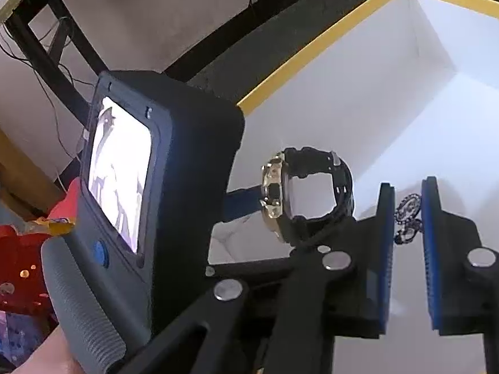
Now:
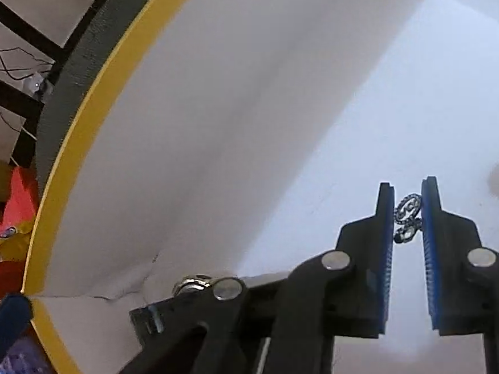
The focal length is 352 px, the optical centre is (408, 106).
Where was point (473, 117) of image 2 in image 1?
[476, 141]
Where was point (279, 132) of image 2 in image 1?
[356, 146]
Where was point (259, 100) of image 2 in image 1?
[344, 128]
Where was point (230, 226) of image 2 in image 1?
[314, 199]
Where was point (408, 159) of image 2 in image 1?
[435, 162]
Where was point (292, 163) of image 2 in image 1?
[363, 163]
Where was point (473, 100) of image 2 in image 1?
[476, 132]
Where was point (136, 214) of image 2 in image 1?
[251, 176]
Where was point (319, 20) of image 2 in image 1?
[386, 86]
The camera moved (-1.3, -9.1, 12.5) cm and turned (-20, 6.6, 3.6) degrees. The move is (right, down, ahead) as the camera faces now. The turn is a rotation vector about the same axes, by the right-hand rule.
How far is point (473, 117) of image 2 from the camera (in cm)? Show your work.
In image 1: (476, 141)
Lens distortion: small
Without the rotation = (476, 141) rotated by (20, -6.6, -3.6) degrees = (434, 13)
Parallax in y = 13 - 117 = -104 px
Pixels from centre = 13 - 106 = -93 px
Depth = (focal length * move down - pixels from centre * move ahead) / parallax = (352 * (-9.1) - (-93) * 12.5) / (-104) = (-3203.2 - (-1162.5)) / (-104) = -2040.7 / (-104) = 19.6 cm
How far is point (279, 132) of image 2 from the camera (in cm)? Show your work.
In image 1: (356, 146)
Lens distortion: too large to triangulate
Estimated depth: about 20.6 cm
